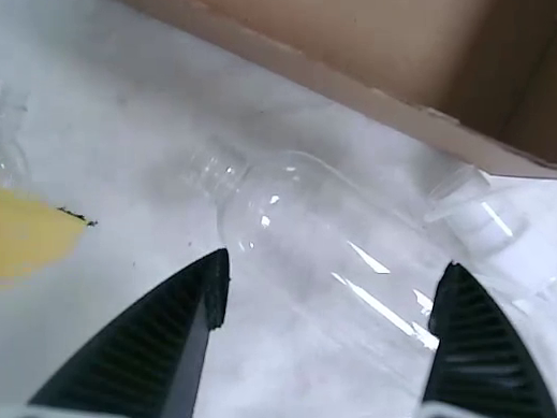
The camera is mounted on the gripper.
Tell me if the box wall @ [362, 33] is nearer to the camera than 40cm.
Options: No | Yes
Yes
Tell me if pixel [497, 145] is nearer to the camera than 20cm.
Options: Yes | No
Yes
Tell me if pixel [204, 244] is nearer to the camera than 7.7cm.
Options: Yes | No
No
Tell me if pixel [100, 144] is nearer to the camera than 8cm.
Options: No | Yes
No
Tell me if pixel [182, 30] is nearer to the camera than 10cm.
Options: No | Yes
No
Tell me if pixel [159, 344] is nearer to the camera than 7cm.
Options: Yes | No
No
